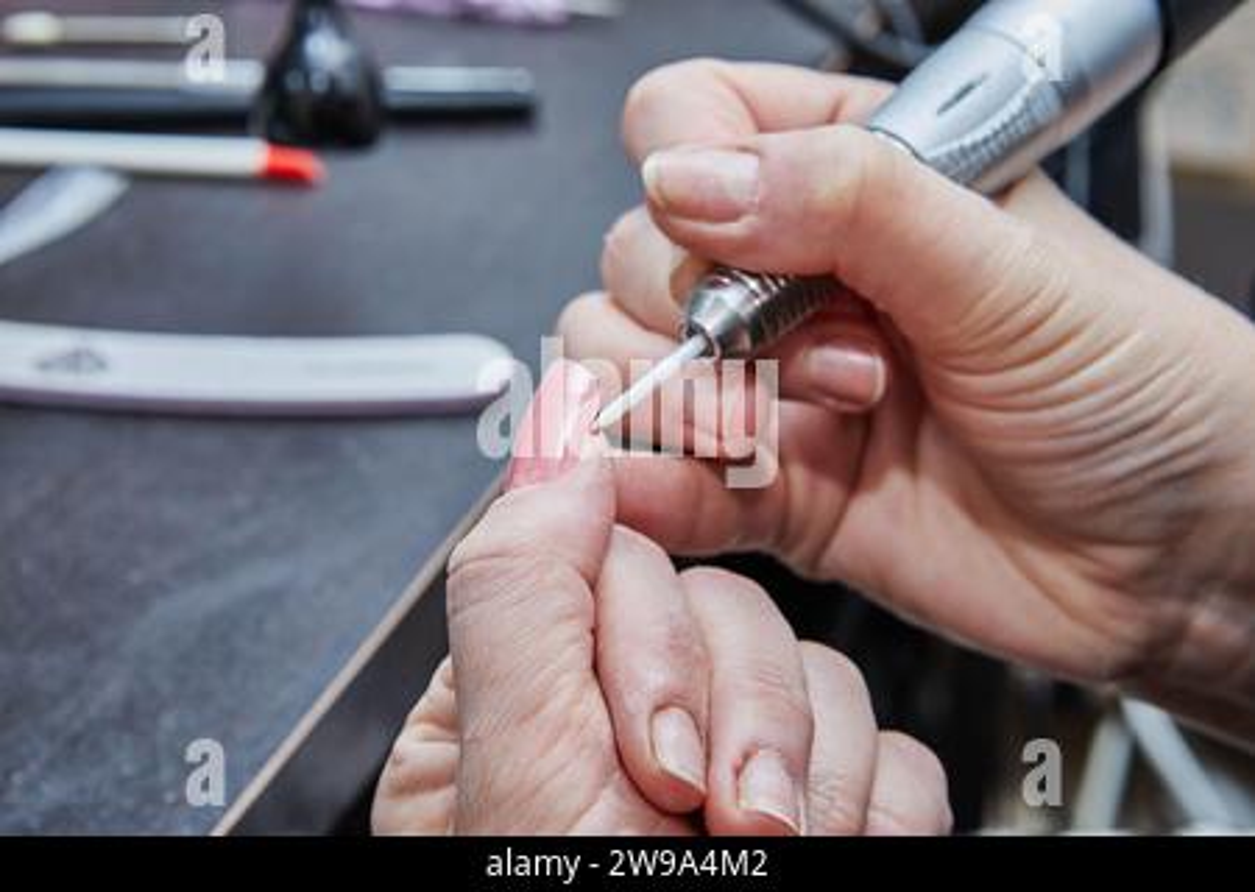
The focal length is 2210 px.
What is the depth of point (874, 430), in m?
0.39
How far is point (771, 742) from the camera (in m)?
0.28
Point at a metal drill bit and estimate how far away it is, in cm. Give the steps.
Position in the image: (651, 383)
Edge pixels: (595, 427), (704, 338)
Apparent span = √((704 - 595)² + (427 - 338)²) = 141 px
Physical span ≈ 2.0 cm
Depth = focal length × physical span / apparent span = 2210 × 2.0 / 141 = 31.3 cm
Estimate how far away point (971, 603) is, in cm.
38.6
